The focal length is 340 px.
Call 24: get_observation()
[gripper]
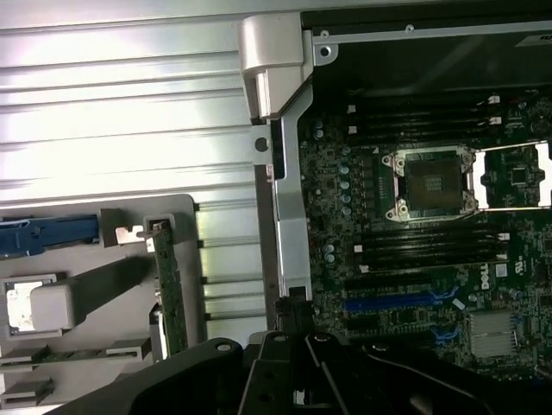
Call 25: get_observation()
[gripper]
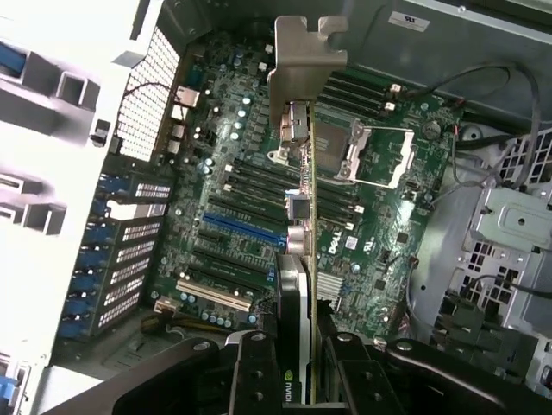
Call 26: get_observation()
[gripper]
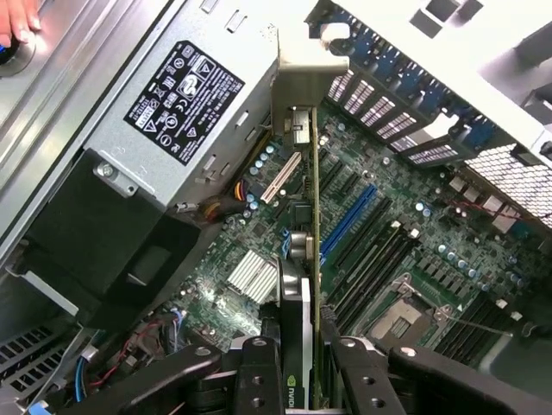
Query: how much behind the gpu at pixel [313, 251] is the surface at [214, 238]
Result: 8.7 inches
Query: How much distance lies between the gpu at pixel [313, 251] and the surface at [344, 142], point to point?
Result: 9.6 inches
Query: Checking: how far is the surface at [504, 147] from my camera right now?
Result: 9.9 inches
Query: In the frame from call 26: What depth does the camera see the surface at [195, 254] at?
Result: 11.4 inches
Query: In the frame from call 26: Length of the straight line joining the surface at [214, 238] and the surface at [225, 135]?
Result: 6.0 inches
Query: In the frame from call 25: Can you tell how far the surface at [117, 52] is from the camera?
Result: 9.7 inches
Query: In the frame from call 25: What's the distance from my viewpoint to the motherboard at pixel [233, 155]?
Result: 15.1 inches
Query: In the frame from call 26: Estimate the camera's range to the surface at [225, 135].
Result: 9.1 inches
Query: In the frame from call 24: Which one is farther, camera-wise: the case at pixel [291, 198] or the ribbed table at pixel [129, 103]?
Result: the ribbed table
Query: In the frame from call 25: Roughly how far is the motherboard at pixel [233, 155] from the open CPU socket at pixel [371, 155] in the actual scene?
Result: 6.1 inches
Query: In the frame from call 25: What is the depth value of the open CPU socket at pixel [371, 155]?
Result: 15.0 inches
